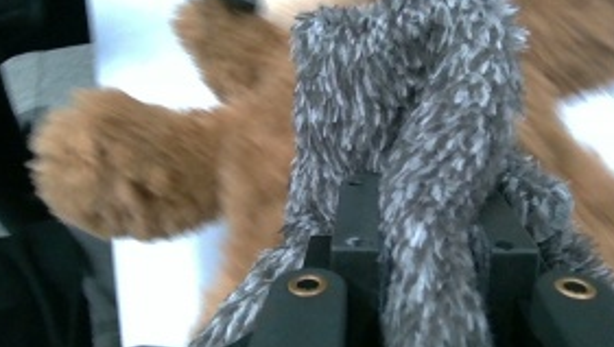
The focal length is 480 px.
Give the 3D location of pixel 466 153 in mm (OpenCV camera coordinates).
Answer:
(28, -4, 82)

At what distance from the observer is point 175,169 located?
187mm

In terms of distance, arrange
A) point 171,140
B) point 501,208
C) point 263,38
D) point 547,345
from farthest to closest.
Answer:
point 263,38 → point 171,140 → point 501,208 → point 547,345

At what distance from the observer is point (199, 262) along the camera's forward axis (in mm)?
255

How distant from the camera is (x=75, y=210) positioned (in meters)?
0.171

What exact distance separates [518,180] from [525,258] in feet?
0.100

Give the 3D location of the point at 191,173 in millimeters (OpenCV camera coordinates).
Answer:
(-44, 0, 192)

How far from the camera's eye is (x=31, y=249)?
1.301 ft

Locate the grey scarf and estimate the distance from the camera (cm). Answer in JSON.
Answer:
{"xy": [418, 132], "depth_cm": 8.9}

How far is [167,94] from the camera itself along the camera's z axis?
347 mm

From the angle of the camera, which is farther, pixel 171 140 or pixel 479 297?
pixel 171 140

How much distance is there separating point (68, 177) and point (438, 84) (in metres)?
0.131

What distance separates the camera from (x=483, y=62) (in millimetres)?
87

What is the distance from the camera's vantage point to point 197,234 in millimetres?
267

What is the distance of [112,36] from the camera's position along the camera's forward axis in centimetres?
40.4

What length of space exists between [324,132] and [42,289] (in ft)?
1.046

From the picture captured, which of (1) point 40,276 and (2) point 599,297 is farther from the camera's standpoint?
(1) point 40,276

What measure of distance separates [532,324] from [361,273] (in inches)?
1.05
